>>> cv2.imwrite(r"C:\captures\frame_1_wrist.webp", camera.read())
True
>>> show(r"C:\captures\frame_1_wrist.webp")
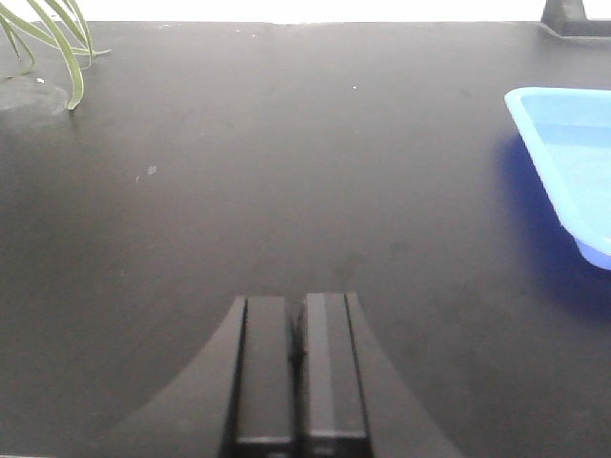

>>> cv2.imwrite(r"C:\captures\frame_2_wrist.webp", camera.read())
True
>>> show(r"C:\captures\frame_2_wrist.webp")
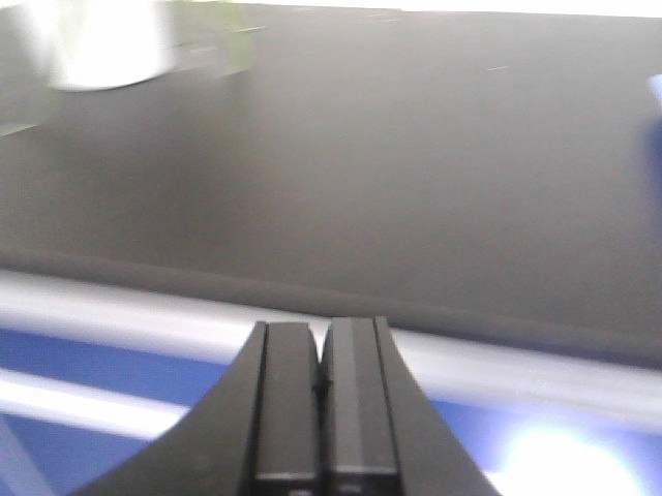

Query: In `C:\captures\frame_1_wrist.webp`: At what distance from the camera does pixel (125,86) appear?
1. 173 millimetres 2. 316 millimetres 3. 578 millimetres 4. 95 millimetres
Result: 3. 578 millimetres
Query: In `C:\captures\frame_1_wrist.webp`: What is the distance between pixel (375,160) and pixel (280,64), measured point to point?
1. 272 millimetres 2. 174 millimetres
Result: 1. 272 millimetres
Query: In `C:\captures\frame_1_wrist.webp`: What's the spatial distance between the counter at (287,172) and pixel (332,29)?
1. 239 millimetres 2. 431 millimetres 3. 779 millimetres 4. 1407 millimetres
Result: 2. 431 millimetres
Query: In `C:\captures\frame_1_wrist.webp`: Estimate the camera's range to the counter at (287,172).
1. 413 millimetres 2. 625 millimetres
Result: 1. 413 millimetres
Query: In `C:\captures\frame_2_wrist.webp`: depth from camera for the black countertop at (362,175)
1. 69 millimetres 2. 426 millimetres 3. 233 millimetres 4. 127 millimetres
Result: 2. 426 millimetres
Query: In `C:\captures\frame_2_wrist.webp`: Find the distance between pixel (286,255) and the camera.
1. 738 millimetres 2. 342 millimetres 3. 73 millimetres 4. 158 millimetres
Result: 2. 342 millimetres
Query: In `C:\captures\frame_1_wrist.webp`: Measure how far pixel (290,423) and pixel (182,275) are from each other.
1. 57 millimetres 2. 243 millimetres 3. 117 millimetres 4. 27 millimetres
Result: 2. 243 millimetres
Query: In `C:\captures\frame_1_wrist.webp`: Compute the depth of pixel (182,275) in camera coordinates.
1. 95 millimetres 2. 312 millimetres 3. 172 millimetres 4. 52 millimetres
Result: 2. 312 millimetres
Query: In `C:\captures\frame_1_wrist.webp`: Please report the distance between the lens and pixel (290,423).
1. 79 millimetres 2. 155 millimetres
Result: 1. 79 millimetres
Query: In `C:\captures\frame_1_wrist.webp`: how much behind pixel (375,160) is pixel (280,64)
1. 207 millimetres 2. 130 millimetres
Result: 1. 207 millimetres
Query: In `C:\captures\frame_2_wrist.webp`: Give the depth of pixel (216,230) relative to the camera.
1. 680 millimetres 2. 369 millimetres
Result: 2. 369 millimetres
